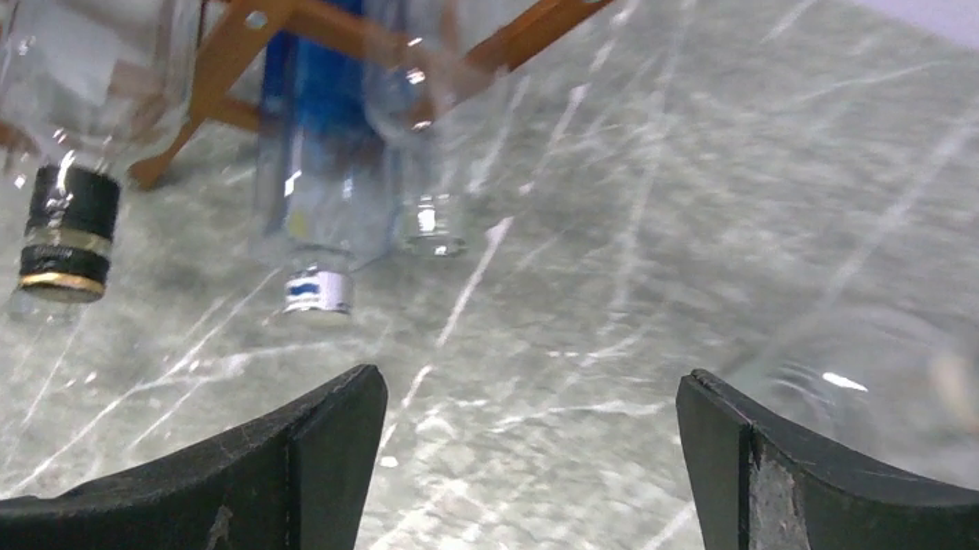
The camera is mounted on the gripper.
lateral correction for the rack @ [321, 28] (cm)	11 left
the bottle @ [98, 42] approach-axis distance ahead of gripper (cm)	17
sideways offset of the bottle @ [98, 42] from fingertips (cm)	19 left
